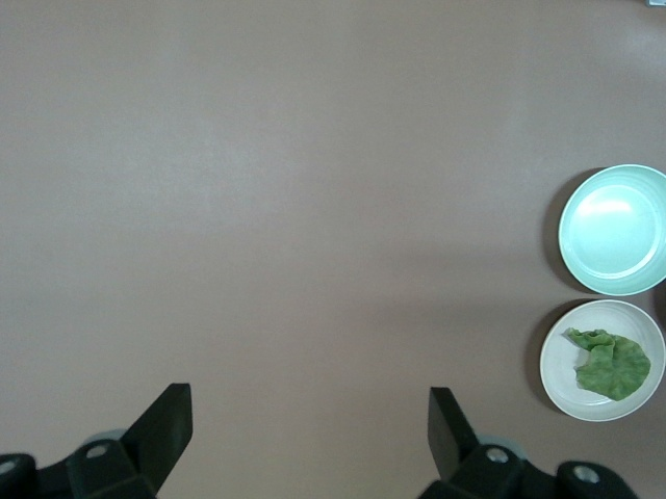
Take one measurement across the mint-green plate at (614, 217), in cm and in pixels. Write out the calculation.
Physical size ≈ 19.4 cm
Edges: (612, 166), (612, 294)
Size in pixels = 294 − 166 = 128 px
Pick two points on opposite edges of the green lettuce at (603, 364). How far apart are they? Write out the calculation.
Physical size ≈ 9.6 cm
Edges: (594, 390), (614, 335)
Size in pixels = √((614 − 594)² + (390 − 335)²) = 59 px
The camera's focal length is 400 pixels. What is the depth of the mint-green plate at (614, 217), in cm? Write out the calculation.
Distance from the camera = focal length × physical size / size in pixels = 400 × 19.4 / 128 = 60.6 cm
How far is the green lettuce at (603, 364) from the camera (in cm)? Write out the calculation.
Distance from the camera = focal length × physical size / size in pixels = 400 × 9.6 / 59 = 65.1 cm
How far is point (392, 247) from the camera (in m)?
0.626
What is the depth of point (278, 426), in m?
0.655
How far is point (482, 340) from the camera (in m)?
0.644
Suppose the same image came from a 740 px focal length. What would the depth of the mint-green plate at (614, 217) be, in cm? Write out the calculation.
Distance from the camera = focal length × physical size / size in pixels = 740 × 19.4 / 128 = 112.2 cm
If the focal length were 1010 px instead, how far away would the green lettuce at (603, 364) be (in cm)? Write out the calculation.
Distance from the camera = focal length × physical size / size in pixels = 1010 × 9.6 / 59 = 164.3 cm
